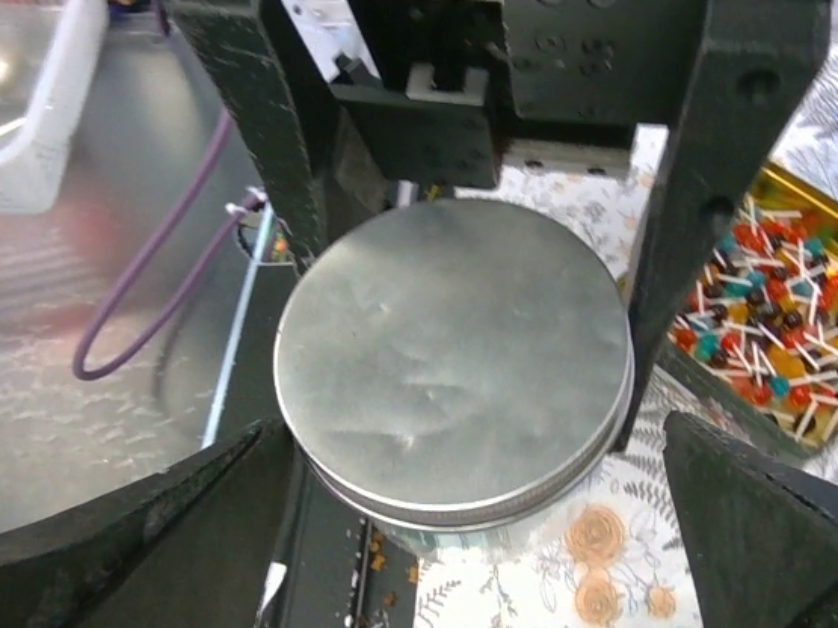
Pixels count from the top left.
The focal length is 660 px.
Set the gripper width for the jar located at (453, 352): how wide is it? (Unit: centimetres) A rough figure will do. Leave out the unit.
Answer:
8
